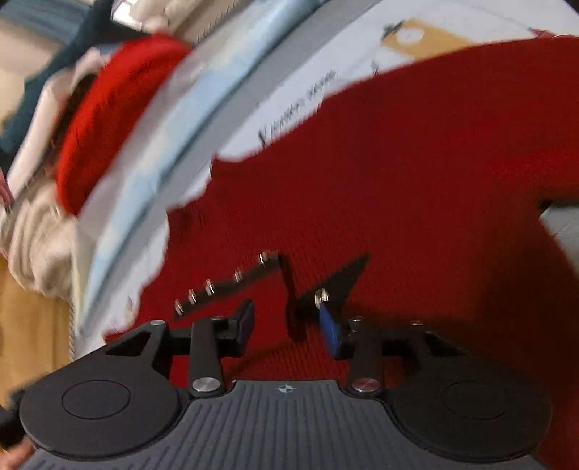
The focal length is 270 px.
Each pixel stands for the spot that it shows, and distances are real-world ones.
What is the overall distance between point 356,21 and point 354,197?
27.8 cm

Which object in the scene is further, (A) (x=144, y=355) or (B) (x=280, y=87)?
(B) (x=280, y=87)

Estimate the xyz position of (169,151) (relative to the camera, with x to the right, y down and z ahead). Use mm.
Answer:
(-235, -183, 482)

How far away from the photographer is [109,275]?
1.995ft

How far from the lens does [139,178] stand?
0.556 metres

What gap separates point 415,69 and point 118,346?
267mm

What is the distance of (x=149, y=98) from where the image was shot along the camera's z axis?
494mm

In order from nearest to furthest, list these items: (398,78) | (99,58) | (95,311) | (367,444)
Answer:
(367,444) → (398,78) → (99,58) → (95,311)

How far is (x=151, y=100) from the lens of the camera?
500 mm

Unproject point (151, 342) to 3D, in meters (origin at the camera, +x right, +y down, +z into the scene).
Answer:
(-0.044, 0.032, 0.075)

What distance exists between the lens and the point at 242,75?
39.1cm

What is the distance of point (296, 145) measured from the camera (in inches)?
9.42

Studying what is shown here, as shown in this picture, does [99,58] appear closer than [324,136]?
No

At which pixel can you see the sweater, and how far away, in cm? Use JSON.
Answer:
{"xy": [398, 180], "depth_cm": 16.9}

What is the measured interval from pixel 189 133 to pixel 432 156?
431mm

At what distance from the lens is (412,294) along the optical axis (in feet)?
0.422

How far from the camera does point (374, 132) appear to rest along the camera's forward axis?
7.43 inches
